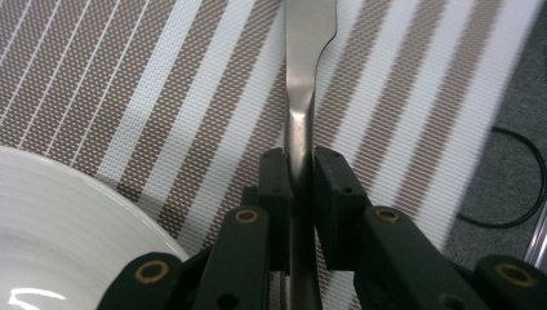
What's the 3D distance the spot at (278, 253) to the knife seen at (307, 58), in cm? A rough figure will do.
About 6 cm, straight-line.
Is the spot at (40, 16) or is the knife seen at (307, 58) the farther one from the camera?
The spot at (40, 16) sits farther back.
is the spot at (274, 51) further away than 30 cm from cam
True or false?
False
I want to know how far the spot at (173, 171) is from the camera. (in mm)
That's 126 mm.
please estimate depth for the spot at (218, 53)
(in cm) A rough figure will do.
Around 13 cm.
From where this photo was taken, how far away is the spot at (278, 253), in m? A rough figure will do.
Close to 0.07 m.
